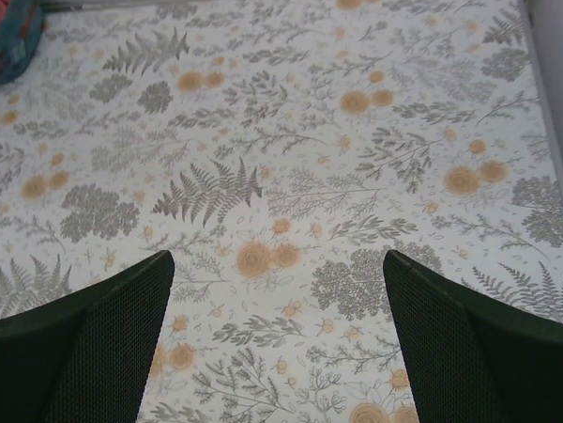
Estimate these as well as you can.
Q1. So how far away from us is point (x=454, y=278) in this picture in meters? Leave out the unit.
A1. 0.421

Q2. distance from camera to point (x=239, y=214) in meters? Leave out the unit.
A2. 0.489

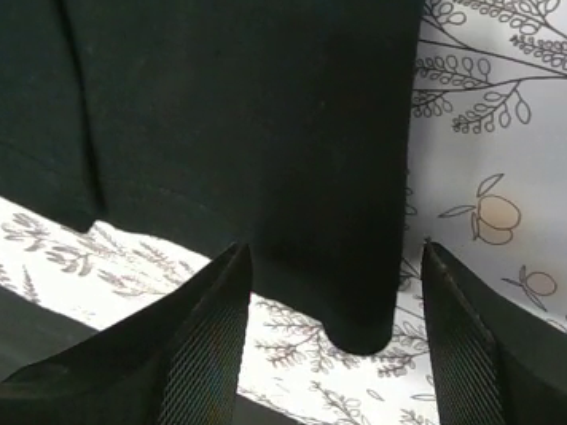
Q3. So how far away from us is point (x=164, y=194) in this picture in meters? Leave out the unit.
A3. 0.183

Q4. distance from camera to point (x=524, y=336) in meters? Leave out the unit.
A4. 0.088

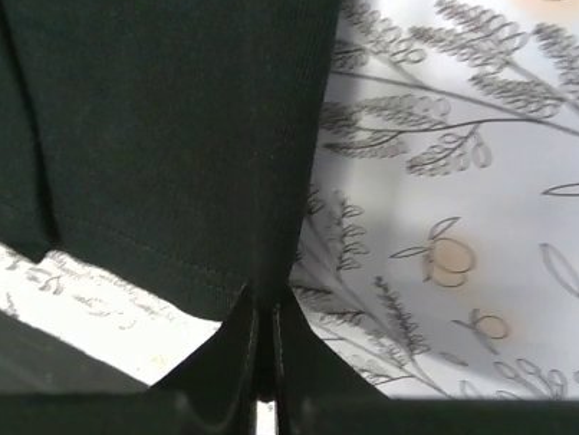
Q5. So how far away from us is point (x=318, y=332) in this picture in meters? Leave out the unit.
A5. 0.157

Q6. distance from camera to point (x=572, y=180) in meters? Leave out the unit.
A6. 0.100

